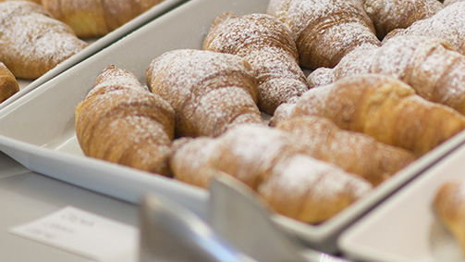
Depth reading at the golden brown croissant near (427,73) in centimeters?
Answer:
85.1 cm.
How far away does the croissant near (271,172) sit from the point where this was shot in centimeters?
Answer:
77.5 cm.
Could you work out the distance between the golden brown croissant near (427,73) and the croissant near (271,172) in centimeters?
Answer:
13.2 cm.
